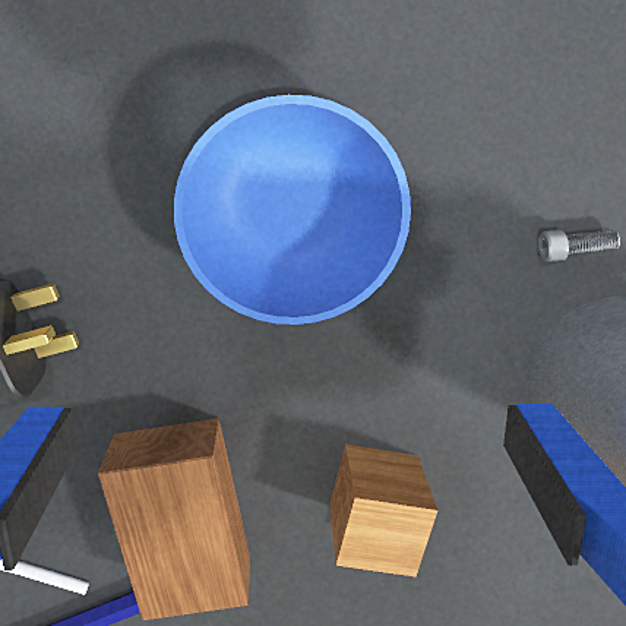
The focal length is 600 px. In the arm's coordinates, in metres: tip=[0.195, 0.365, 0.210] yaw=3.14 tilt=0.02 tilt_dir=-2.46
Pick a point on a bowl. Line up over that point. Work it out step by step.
Bowl: at (291, 209)
Going straight down, the gripper lands at: (283, 237)
Gap right in the picture ≈ 0.003 m
Gap up in the picture ≈ 0.011 m
Picture right, in the arm's axes = (cos(yaw), sin(yaw)) = (cos(3.14), sin(3.14)) = (-1.000, 0.002)
Picture up, in the arm's axes = (-sin(yaw), cos(yaw)) = (-0.002, -1.000)
Move = gap right × picture right + gap up × picture up = 0.003 × (-1.000, 0.002) + 0.011 × (-0.002, -1.000) = (-0.003, -0.011) m
Goal = tip + move = (0.195, 0.365) + (-0.003, -0.011) = (0.192, 0.354) m
Length of the move = √((-0.003)² + (-0.011)²) = 0.011 m
Lined up before moving (within 0.02 m)? 0.011 < 0.02, so yes
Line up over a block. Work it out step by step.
Block: at (177, 518)
Going straight down, the gripper lands at: (283, 237)
Gap right in the picture ≈ -0.046 m
Gap up in the picture ≈ -0.115 m
Picture right, in the arm's axes = (cos(yaw), sin(yaw)) = (cos(3.14), sin(3.14)) = (-1.000, 0.002)
Picture up, in the arm's axes = (-sin(yaw), cos(yaw)) = (-0.002, -1.000)
Move = gap right × picture right + gap up × picture up = -0.046 × (-1.000, 0.002) + (-0.115) × (-0.002, -1.000) = (0.046, 0.115) m
Goal = tip + move = (0.195, 0.365) + (0.046, 0.115) = (0.241, 0.480) m
Length of the move = √(0.046² + 0.115²) = 0.124 m
Lined up before moving (within 0.02 m)? 0.124 ≥ 0.02, so no
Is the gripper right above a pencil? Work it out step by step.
Pencil: at (97, 616)
Going straight down, the gripper lands at: (283, 237)
Gap right in the picture ≈ -0.092 m
Gap up in the picture ≈ -0.188 m
Picture right, in the arm's axes = (cos(yaw), sin(yaw)) = (cos(3.14), sin(3.14)) = (-1.000, 0.002)
Picture up, in the arm's axes = (-sin(yaw), cos(yaw)) = (-0.002, -1.000)
Move = gap right × picture right + gap up × picture up = -0.092 × (-1.000, 0.002) + (-0.188) × (-0.002, -1.000) = (0.092, 0.188) m
Goal = tip + move = (0.195, 0.365) + (0.092, 0.188) = (0.287, 0.553) m
Length of the move = √(0.092² + 0.188²) = 0.209 m
Lined up (within 0.02 m)? 0.209 ≥ 0.02, so no
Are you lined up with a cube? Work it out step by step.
Cube: at (381, 511)
Going straight down, the gripper lands at: (283, 237)
Gap right in the picture ≈ 0.038 m
Gap up in the picture ≈ -0.107 m
Picture right, in the arm's axes = (cos(yaw), sin(yaw)) = (cos(3.14), sin(3.14)) = (-1.000, 0.002)
Picture up, in the arm's axes = (-sin(yaw), cos(yaw)) = (-0.002, -1.000)
Move = gap right × picture right + gap up × picture up = 0.038 × (-1.000, 0.002) + (-0.107) × (-0.002, -1.000) = (-0.038, 0.107) m
Goal = tip + move = (0.195, 0.365) + (-0.038, 0.107) = (0.157, 0.472) m
Length of the move = √((-0.038)² + 0.107²) = 0.114 m
Lined up (within 0.02 m)? 0.114 ≥ 0.02, so no
